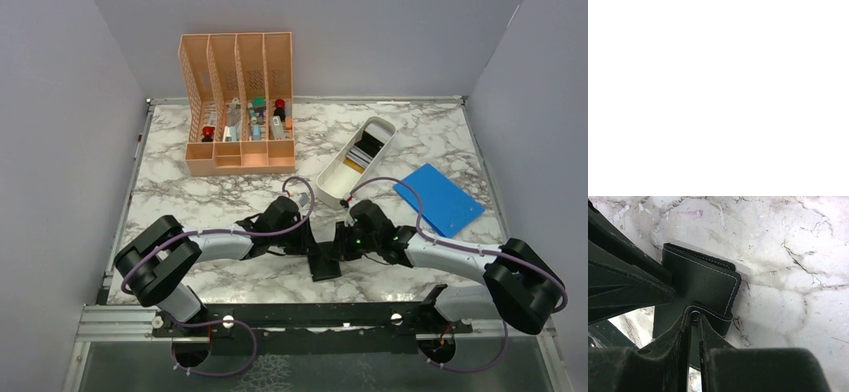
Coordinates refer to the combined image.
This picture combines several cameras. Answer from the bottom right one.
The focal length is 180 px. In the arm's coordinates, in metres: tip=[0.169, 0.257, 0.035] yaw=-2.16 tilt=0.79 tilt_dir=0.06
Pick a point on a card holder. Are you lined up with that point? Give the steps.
Card holder: at (701, 279)
Where the gripper would land if lowered straight down: (707, 309)
Gap right in the picture ≈ 0.002 m
Gap up in the picture ≈ 0.031 m
Picture right, in the arm's axes = (cos(yaw), sin(yaw)) = (cos(-2.16), sin(-2.16)) = (-0.556, -0.831)
Picture up, in the arm's axes = (-sin(yaw), cos(yaw)) = (0.831, -0.556)
Move = gap right * picture right + gap up * picture up = 0.002 * (-0.556, -0.831) + 0.031 * (0.831, -0.556) = (0.025, -0.019) m
New position = tip + move = (0.169, 0.257) + (0.025, -0.019) = (0.194, 0.238) m
Length of the move = sqrt(0.025^2 + (-0.019)^2) = 0.031 m
Lined up (within 0.02 m)? 0.031 >= 0.02, so no
